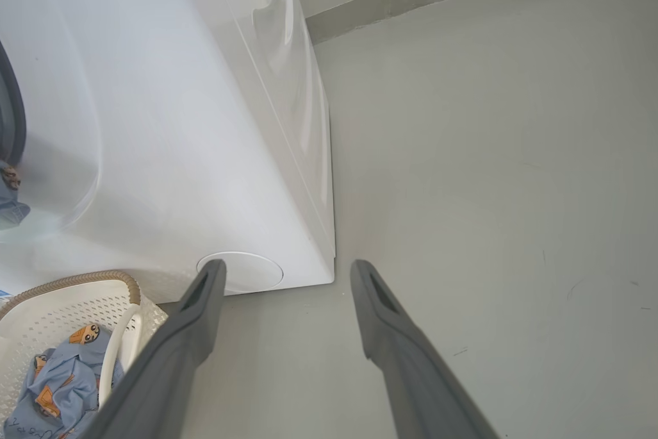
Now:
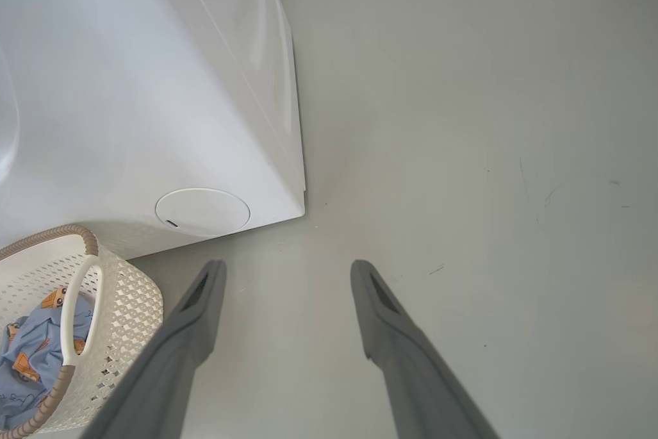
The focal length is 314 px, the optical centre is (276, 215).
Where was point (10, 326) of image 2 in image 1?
[38, 358]
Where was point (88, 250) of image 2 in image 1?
[132, 299]
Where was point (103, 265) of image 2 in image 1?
[142, 313]
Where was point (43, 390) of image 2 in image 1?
[62, 427]
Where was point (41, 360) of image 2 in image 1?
[64, 397]
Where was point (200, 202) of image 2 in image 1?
[238, 262]
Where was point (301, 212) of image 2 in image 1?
[331, 278]
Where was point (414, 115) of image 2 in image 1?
[441, 196]
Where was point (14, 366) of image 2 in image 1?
[37, 399]
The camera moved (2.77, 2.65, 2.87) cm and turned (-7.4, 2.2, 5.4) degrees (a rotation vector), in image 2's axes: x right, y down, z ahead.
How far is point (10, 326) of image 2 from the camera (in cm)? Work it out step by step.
Match in image 1: (38, 358)
Lens distortion: too large to triangulate
Depth by eye ≈ 42.0 cm
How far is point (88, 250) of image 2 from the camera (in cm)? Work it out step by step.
Match in image 1: (132, 299)
Lens distortion: small
Without the rotation = (132, 299) rotated by (7.4, -2.2, -5.4) degrees = (128, 271)
Parallax in x = 128 − 88 = 40 px
Pixels from centre = 128 − 276 = -148 px
Depth = (focal length × move right − pixels from centre × move ahead) ÷ parallax = (314 × 2.77 − (-148) × 2.87) ÷ 40 = (869.78 − (-424.76)) ÷ 40 = 1294.54 ÷ 40 = 32.4 cm
